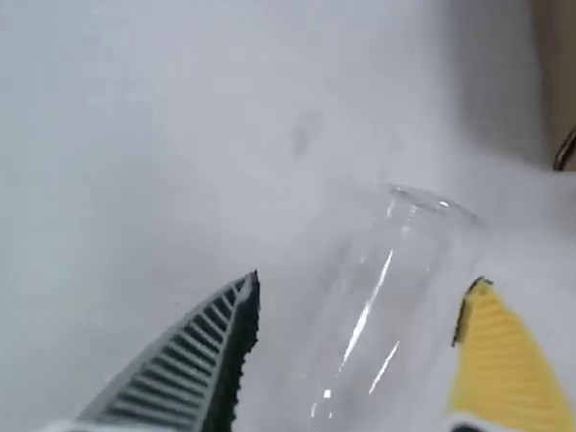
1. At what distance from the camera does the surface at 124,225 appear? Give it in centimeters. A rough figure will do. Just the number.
22
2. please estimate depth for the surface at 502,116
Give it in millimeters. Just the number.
178
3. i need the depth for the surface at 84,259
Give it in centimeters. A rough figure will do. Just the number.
22
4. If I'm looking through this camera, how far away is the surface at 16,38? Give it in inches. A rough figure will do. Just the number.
11
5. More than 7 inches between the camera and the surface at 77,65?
Yes
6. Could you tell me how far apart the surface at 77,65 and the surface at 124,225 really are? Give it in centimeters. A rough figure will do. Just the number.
11
